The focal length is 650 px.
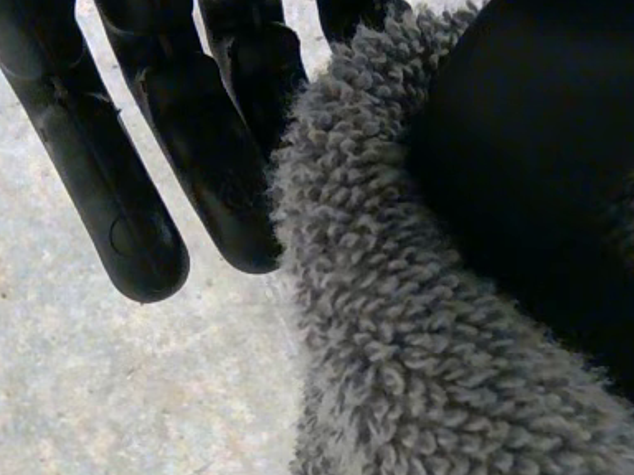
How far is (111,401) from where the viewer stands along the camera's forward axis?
61.4 centimetres

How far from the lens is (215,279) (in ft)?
2.187

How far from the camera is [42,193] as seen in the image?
0.627 metres

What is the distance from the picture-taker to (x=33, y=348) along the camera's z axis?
1.971ft

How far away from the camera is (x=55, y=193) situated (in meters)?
0.631

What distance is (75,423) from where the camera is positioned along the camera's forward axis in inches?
23.65

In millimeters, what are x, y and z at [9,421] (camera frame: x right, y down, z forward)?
(-279, 167, 583)

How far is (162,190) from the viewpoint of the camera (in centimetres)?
66.3

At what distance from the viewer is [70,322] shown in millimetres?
615

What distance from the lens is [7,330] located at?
59.6cm

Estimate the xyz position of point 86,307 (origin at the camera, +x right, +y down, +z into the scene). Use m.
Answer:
(-0.220, 0.068, 0.622)

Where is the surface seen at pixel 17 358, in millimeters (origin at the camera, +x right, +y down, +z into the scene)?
(-275, 112, 595)
